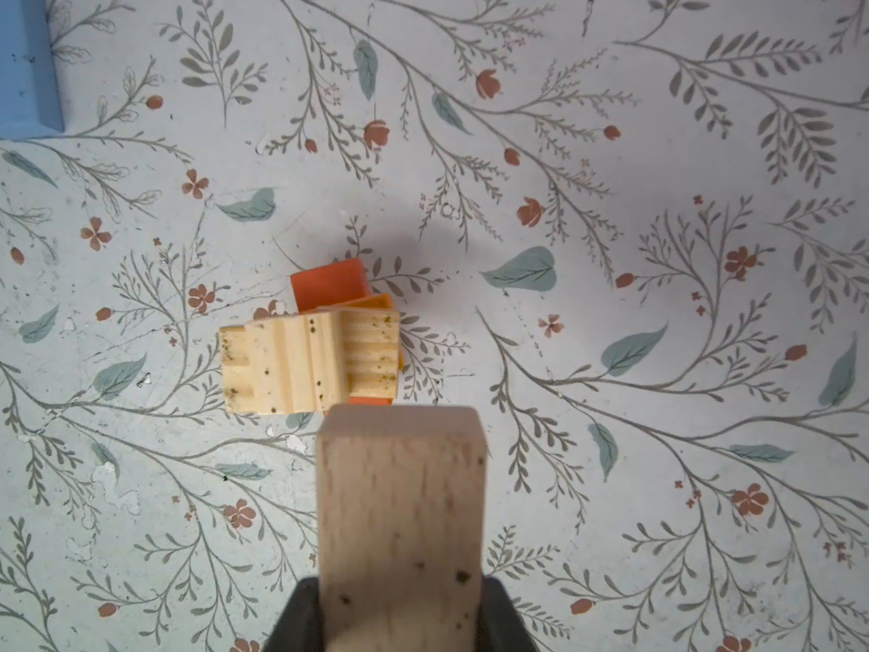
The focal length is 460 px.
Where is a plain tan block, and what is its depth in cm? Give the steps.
Position in the image: (402, 459)
Edge pixels: (319, 565), (480, 572)
Apparent size = √((480 - 319)² + (572 - 565)²) = 161 px
Actual size ≈ 2.8 cm
Distance from the camera = focal length · actual size / apparent size = 460 · 2.8 / 161 = 8.0 cm
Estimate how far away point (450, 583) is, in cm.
8.0
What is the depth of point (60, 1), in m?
0.21
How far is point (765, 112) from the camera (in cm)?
19.9
